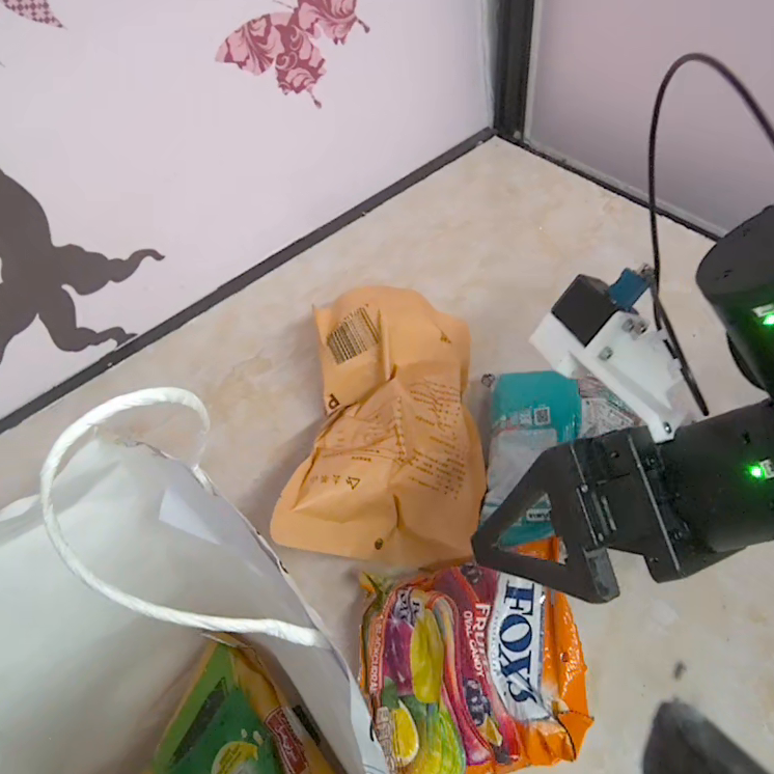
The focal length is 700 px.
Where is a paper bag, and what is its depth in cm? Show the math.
Pixel: (385, 494)
Edge pixels: (366, 560), (422, 297)
Size in the image = sqrt((422 - 366)^2 + (560 - 297)^2) = 269 px
Actual size ≈ 21.2 cm
Distance = focal length * actual size / size in the image = 700 * 21.2 / 269 = 55.2 cm
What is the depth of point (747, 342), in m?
0.274
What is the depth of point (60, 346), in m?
0.720
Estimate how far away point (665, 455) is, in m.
0.329
